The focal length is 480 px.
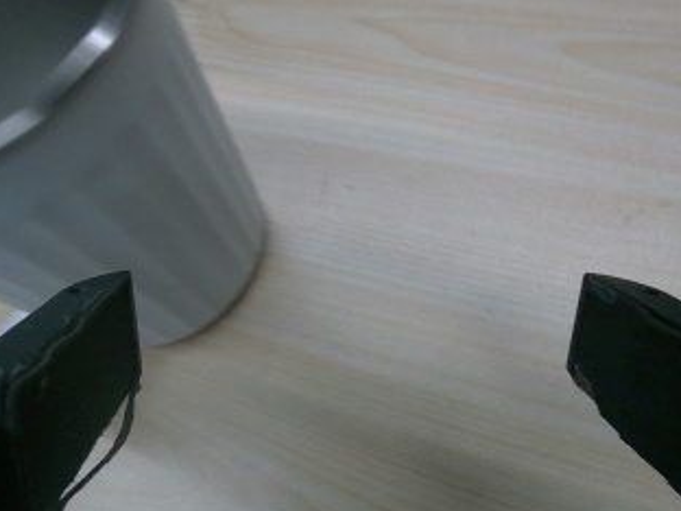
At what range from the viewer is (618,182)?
168mm

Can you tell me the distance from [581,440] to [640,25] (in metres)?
0.162

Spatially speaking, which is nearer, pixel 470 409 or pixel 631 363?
pixel 631 363

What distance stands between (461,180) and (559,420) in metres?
0.086

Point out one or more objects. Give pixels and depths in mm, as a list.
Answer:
- mug (46,160): 75 mm

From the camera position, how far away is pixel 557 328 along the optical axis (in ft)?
0.496

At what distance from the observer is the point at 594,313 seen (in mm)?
86

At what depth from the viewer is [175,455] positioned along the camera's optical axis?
0.486ft

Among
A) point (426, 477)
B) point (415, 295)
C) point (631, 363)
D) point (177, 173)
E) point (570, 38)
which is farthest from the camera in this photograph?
point (570, 38)

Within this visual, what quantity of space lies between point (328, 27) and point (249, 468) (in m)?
0.187

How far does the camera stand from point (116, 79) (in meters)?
0.077

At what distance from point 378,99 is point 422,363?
10.9cm

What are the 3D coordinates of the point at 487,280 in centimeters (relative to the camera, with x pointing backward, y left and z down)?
(-16.0, -4.8, 0.8)

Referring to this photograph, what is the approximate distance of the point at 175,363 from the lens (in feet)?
0.527

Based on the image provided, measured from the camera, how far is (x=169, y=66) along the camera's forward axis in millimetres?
91

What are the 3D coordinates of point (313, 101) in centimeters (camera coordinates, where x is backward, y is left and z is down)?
(-20.0, 1.2, -6.5)

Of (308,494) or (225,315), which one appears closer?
(308,494)

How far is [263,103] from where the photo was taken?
8.02 inches
